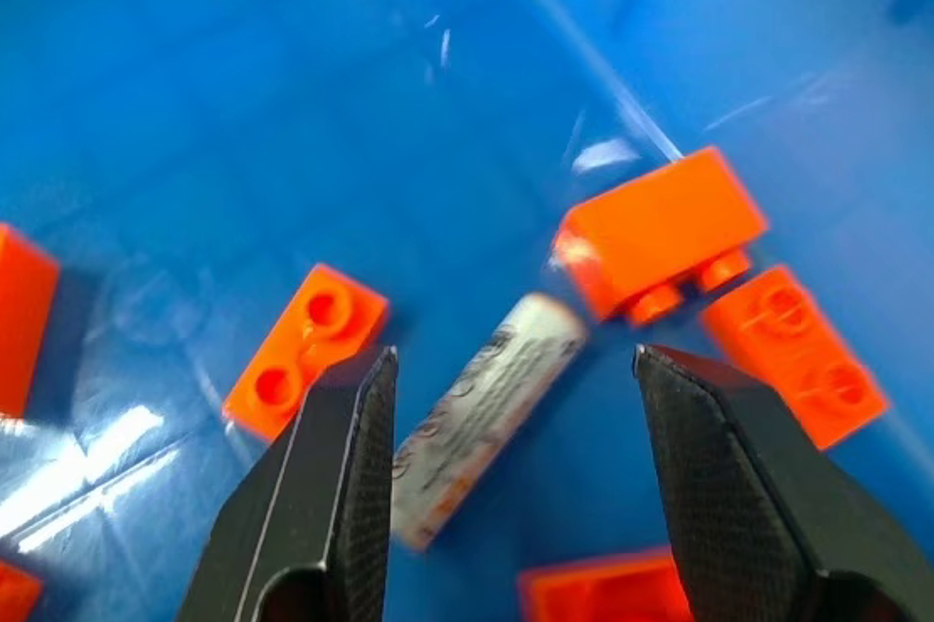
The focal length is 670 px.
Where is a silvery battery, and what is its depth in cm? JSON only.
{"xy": [441, 461], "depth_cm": 12.0}
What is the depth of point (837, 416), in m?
0.123
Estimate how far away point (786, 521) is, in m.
0.063
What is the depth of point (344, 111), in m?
0.162
